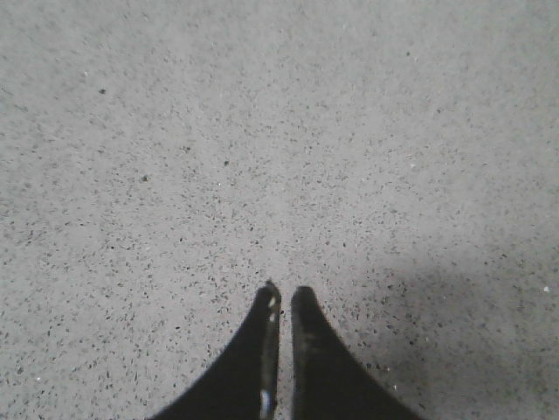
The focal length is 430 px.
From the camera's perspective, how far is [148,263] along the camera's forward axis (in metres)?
0.288

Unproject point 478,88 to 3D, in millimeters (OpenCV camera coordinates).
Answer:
(160, -92, 354)

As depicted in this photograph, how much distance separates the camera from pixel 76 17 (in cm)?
39.5

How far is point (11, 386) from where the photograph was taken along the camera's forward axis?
0.254 meters

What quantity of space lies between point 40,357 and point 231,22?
1.000 feet

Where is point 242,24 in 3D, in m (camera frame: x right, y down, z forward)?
(-0.037, -0.159, 0.390)

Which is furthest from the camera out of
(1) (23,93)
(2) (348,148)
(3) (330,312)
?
(1) (23,93)

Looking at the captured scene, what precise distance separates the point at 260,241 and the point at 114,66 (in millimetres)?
205

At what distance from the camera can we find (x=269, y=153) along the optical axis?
328mm

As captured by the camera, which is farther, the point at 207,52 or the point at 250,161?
the point at 207,52

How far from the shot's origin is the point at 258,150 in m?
0.329

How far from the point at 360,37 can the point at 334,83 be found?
5.9 cm

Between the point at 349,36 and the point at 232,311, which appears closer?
the point at 232,311

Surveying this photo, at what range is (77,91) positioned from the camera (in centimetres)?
35.6

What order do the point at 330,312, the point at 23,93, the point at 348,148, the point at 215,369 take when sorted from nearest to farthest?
the point at 215,369, the point at 330,312, the point at 348,148, the point at 23,93

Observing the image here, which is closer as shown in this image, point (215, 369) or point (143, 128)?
point (215, 369)

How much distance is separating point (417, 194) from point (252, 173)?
0.397ft

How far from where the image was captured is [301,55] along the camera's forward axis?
0.373 meters

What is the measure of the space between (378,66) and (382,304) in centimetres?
20.3

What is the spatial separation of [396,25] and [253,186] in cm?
20.5

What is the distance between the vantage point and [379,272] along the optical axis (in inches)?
11.17

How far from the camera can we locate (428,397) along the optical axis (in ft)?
0.819

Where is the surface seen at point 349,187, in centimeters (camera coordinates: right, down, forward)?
(4.9, -1.0, 31.3)
